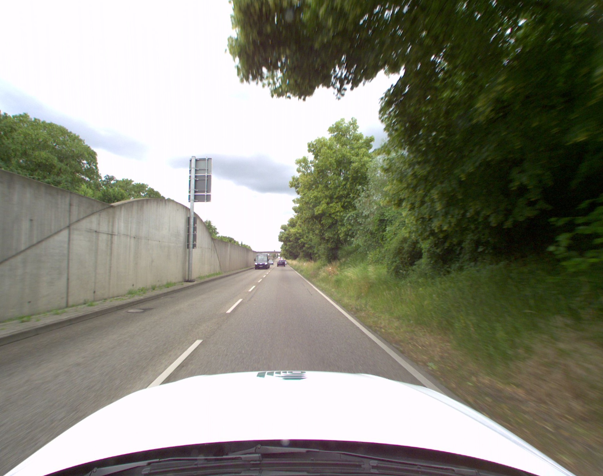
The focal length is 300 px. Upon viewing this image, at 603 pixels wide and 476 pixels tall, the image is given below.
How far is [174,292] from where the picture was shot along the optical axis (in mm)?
13483

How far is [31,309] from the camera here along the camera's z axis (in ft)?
21.9

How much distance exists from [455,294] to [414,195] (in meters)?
2.15

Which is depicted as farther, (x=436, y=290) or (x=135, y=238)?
(x=135, y=238)

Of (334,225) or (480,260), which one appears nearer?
(480,260)

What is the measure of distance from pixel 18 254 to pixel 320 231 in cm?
1767

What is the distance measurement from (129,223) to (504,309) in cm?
1210

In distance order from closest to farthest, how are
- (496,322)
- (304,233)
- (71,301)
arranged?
(496,322) → (71,301) → (304,233)

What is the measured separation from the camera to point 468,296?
601cm

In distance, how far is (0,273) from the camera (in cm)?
590

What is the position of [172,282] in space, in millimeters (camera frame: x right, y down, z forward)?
(-6909, 2357, 15357)

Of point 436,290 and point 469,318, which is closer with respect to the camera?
point 469,318

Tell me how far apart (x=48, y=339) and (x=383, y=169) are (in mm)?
7177

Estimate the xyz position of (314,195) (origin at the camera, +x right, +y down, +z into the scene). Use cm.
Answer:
(85, -296, 2199)

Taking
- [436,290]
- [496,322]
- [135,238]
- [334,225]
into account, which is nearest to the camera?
[496,322]

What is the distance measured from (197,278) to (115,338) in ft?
51.2

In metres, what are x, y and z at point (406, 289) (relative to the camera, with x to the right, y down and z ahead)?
(3.08, 1.53, 9.07)

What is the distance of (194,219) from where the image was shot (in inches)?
741

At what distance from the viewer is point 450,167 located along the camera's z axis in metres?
5.20

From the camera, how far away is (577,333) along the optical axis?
3.89 meters

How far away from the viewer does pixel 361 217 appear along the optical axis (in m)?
18.7

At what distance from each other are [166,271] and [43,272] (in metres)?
8.22

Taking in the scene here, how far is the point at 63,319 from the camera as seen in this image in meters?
6.53
